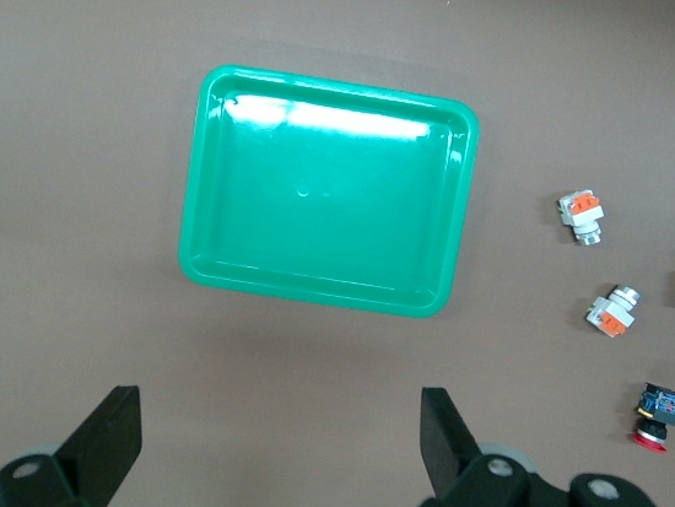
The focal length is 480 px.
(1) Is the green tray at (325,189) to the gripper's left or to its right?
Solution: Right
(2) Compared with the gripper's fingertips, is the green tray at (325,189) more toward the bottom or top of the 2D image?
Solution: Top
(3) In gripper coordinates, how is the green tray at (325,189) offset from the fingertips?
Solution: Right by 2.7 cm, up by 5.9 cm, forward by 43.1 cm
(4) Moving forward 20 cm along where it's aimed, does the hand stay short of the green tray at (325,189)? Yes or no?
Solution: Yes
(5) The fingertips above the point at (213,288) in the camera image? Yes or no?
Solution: No
